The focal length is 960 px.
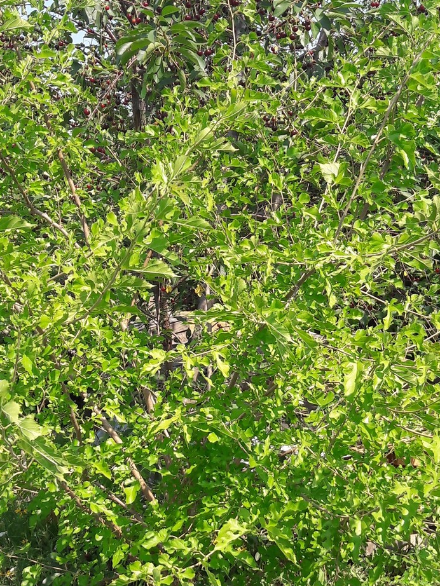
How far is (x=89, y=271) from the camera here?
212 cm

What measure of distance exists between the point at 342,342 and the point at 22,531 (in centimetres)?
284

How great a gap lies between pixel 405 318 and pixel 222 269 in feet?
2.64

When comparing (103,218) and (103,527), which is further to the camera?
(103,218)

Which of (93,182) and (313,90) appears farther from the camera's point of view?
(93,182)

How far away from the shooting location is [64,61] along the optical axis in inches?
124

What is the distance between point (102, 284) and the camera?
81.3 inches

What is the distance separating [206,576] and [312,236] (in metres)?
0.93

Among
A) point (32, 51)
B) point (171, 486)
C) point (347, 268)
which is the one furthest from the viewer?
point (32, 51)

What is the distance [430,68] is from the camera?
2476 millimetres

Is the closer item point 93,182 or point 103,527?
point 103,527

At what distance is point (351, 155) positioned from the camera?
2.83 metres

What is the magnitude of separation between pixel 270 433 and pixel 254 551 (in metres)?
0.56

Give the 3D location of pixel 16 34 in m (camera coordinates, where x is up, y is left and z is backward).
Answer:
(0.85, 0.68, -3.35)

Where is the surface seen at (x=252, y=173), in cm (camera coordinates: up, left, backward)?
(36, -10, -300)

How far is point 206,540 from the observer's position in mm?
2380

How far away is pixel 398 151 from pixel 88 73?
4.64ft

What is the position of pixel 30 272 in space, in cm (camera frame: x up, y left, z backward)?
(4, 44, -226)

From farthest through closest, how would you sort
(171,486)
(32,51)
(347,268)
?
(32,51) → (171,486) → (347,268)

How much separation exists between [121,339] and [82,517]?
0.48 metres

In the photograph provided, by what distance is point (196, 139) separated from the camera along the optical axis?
2088 mm

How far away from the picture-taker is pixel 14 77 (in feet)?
10.3

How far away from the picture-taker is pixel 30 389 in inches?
92.9
